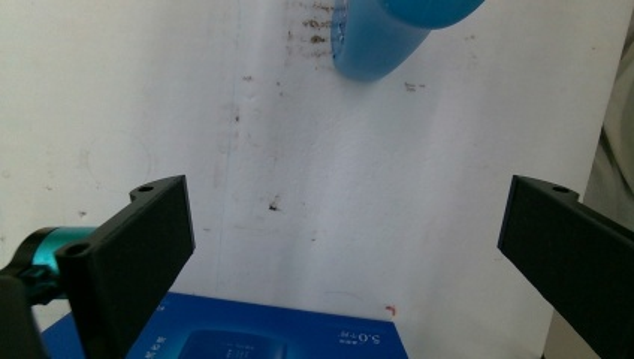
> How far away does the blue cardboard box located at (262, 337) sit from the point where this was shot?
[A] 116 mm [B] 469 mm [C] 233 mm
C
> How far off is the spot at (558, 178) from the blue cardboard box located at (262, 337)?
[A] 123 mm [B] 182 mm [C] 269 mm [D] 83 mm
C
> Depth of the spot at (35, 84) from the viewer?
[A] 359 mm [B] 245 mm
B
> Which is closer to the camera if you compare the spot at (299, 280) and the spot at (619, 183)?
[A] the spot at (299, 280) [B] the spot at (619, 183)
A
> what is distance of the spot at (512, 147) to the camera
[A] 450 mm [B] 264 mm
B
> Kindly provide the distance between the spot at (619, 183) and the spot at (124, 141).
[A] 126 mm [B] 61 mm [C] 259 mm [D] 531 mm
D
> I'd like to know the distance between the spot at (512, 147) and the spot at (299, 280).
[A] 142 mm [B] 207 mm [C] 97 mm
B
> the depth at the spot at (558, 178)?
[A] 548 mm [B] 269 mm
B
